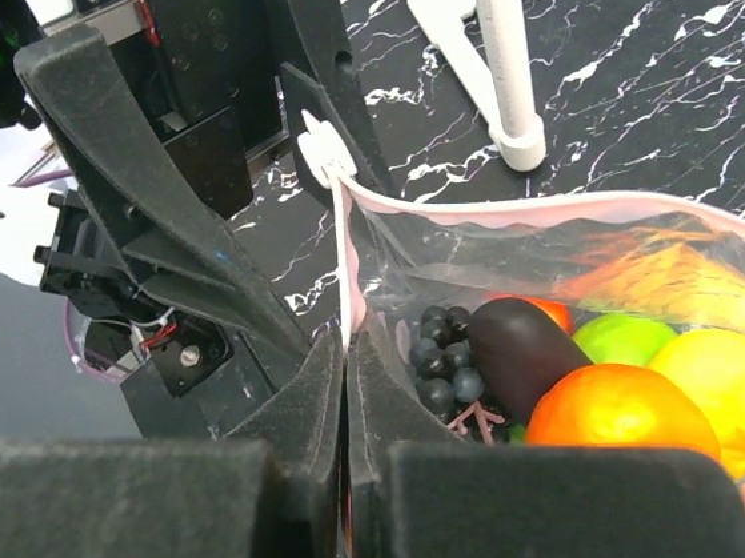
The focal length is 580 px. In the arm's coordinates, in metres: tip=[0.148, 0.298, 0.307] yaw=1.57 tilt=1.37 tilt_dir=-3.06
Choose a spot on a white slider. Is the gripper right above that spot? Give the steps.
White slider: at (324, 149)
Where the gripper would land: (508, 477)
Gap right in the image ≈ -0.013 m
Gap up in the image ≈ 0.078 m
Image right, in the arm's axes = (cos(yaw), sin(yaw)) = (cos(1.57), sin(1.57)) = (0.001, 1.000)
Image up, in the arm's axes = (-sin(yaw), cos(yaw)) = (-1.000, 0.001)
Move = gap right × image right + gap up × image up = -0.013 × (0.001, 1.000) + 0.078 × (-1.000, 0.001) = (-0.078, -0.013) m
Goal = tip + move = (0.148, 0.298) + (-0.078, -0.013) = (0.070, 0.285) m
Length of the move = √((-0.078)² + (-0.013)²) = 0.079 m
Lined up (within 0.02 m)? 0.079 ≥ 0.02, so no
